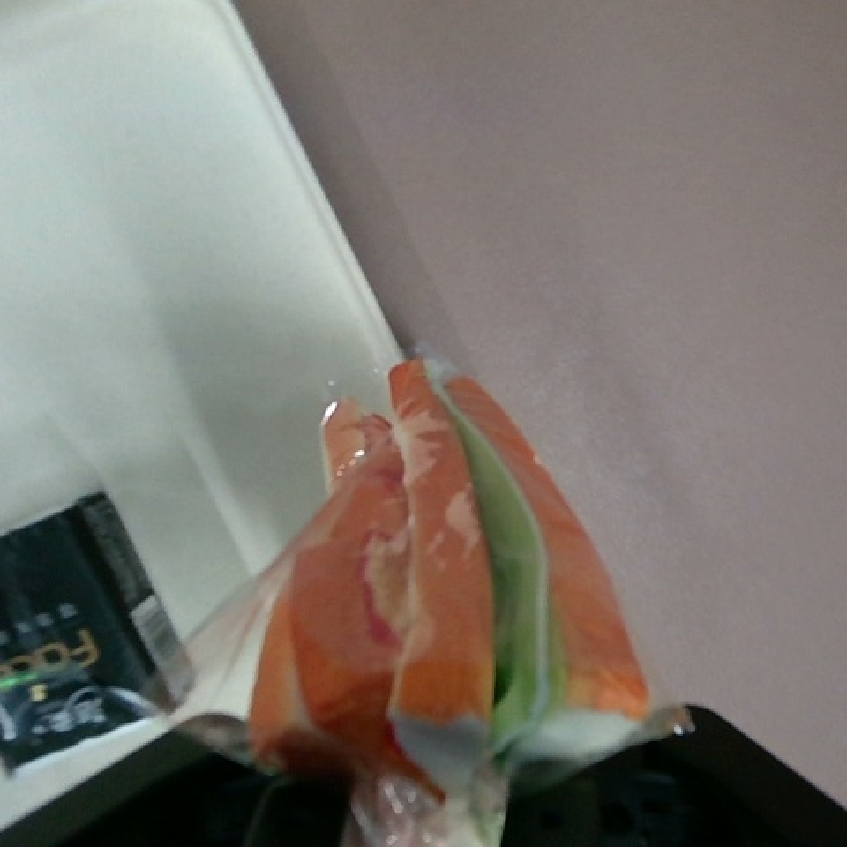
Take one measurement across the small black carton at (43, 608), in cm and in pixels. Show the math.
Actual span ≈ 6.8 cm
Edges: (11, 532), (97, 737)
Span in the image = √((97 - 11)² + (737 - 532)²) = 222 px
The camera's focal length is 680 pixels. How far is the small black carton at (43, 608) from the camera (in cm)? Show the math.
Depth = focal length × actual span / span in the image = 680 × 6.8 / 222 = 20.8 cm
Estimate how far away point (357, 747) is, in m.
0.08
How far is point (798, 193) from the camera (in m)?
0.25
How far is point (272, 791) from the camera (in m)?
0.09
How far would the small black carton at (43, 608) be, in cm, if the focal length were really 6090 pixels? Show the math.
Depth = focal length × actual span / span in the image = 6090 × 6.8 / 222 = 186.5 cm
